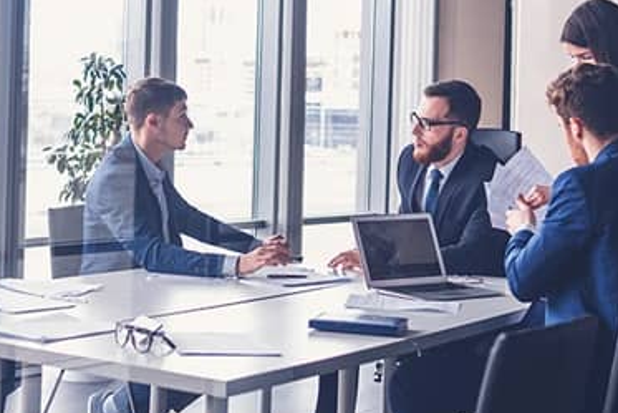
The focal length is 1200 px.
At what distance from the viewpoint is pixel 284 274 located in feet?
13.2

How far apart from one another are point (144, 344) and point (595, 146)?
1.35 metres

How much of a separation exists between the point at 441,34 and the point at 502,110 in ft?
2.36

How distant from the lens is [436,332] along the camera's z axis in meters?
3.04

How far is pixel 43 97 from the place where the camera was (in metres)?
5.89

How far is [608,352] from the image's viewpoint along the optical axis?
10.4 ft

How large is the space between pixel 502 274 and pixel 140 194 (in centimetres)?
129

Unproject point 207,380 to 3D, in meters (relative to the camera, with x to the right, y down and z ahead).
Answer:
(-0.20, 0.34, 2.40)

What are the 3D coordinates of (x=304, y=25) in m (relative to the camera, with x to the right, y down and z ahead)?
(-0.03, -1.14, 7.57)

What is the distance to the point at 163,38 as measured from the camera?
6506 mm

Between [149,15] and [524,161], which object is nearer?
[524,161]

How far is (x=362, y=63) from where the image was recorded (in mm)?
8324

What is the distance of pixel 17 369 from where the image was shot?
282 centimetres

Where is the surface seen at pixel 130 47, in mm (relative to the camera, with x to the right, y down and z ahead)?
(-947, -843, 6330)

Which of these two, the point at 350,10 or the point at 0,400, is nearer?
the point at 0,400

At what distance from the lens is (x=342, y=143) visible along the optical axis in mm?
8278

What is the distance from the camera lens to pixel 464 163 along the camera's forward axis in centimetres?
417

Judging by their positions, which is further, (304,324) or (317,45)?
(317,45)

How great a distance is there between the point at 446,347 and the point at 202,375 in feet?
4.93

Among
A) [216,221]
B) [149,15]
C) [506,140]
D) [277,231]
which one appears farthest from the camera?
[277,231]

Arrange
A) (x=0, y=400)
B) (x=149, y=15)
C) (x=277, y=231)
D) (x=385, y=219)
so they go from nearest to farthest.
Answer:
(x=0, y=400) → (x=385, y=219) → (x=149, y=15) → (x=277, y=231)

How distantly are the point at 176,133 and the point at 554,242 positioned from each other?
1.50m

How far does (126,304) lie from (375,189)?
524 cm
